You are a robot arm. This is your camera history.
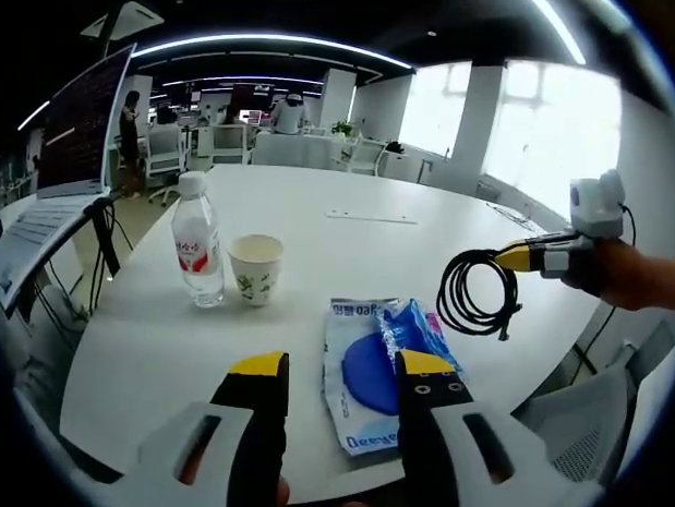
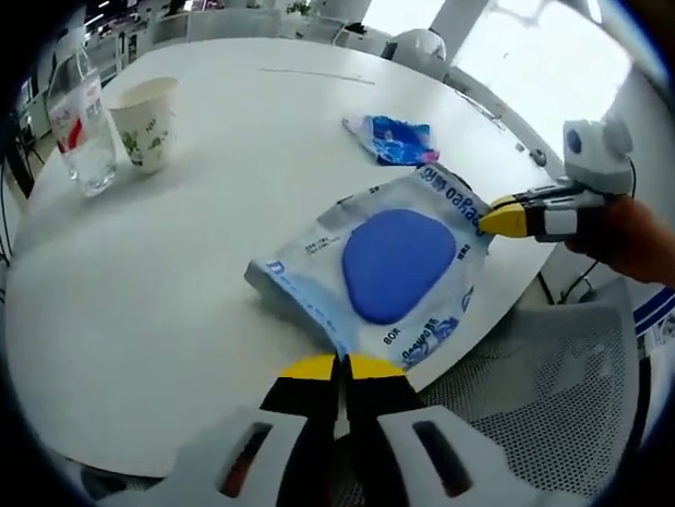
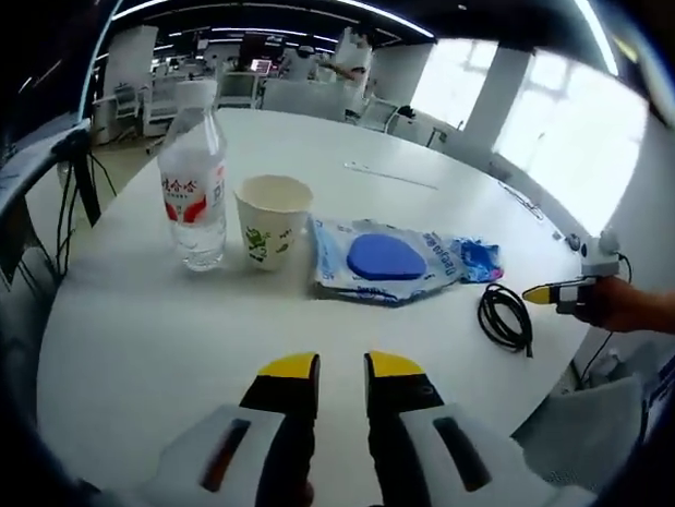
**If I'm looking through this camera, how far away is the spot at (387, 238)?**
314 millimeters

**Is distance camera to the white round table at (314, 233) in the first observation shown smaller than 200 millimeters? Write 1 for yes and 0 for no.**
0

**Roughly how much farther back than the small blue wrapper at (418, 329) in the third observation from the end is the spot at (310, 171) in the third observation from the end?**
790 millimeters

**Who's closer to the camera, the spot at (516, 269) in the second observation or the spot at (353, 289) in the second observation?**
the spot at (353, 289) in the second observation

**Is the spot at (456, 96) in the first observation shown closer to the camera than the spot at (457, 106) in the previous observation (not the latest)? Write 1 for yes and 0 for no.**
0

